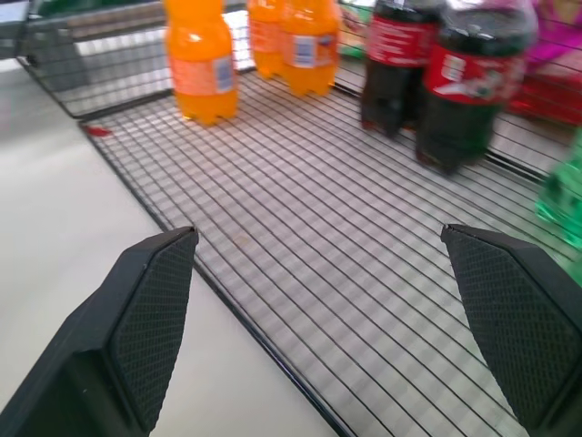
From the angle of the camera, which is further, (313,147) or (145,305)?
(313,147)

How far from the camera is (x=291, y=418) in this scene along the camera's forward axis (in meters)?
0.163

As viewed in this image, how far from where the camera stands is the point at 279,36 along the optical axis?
396 millimetres

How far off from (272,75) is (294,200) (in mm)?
229

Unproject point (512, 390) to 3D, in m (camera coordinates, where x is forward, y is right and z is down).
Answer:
(0.073, 0.046, 0.035)

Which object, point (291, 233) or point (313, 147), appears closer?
point (291, 233)

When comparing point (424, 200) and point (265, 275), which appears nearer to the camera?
point (265, 275)

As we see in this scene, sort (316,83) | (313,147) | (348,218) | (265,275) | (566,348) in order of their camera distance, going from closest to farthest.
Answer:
(566,348) → (265,275) → (348,218) → (313,147) → (316,83)

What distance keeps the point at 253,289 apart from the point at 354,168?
0.466ft

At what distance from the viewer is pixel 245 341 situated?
191 mm

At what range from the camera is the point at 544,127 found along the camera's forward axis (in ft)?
1.147

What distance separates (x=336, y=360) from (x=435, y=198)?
154 millimetres

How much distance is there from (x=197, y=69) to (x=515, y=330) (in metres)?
0.311

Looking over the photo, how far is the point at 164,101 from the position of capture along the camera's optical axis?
395mm

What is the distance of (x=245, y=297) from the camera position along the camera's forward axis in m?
0.211

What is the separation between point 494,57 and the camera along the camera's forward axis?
228 millimetres

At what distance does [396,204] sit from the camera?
0.892 ft

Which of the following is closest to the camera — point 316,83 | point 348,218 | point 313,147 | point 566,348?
point 566,348

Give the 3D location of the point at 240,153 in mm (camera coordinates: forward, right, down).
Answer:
(320, -42, -56)

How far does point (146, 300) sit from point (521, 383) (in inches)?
2.94

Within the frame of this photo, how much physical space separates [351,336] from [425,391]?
4.3 cm

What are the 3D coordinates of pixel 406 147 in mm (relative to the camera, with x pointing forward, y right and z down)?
(322, 106, -61)

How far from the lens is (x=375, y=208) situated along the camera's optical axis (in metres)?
0.269
